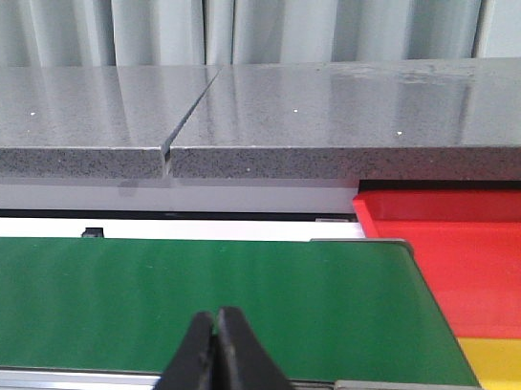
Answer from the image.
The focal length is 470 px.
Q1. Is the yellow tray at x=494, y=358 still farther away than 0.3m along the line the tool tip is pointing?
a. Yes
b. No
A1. b

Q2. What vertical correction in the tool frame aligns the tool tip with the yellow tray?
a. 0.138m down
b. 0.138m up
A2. a

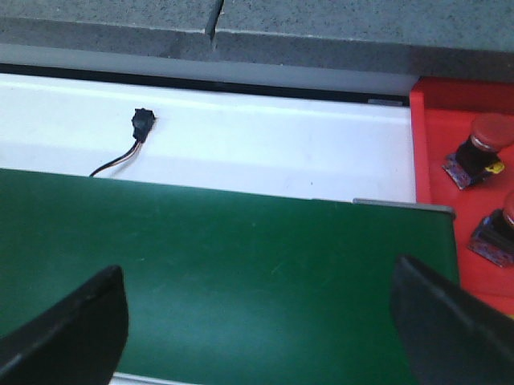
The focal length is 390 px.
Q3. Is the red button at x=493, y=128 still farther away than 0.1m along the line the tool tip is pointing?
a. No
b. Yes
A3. b

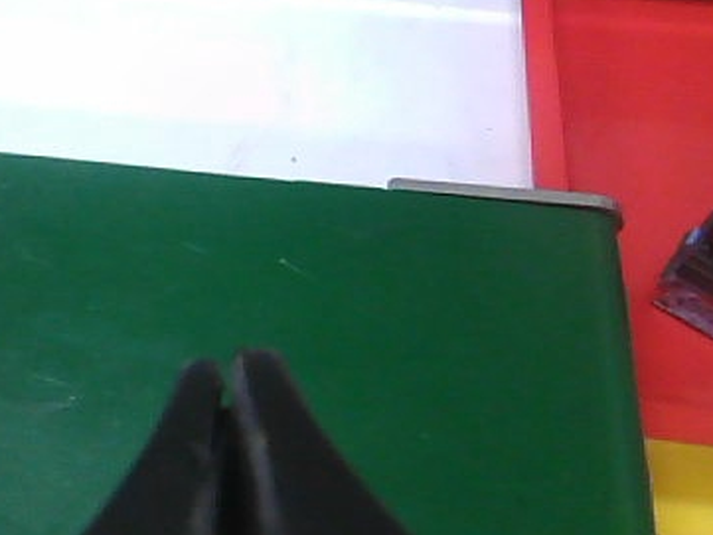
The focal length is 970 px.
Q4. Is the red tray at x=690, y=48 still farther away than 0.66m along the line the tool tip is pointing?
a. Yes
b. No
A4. b

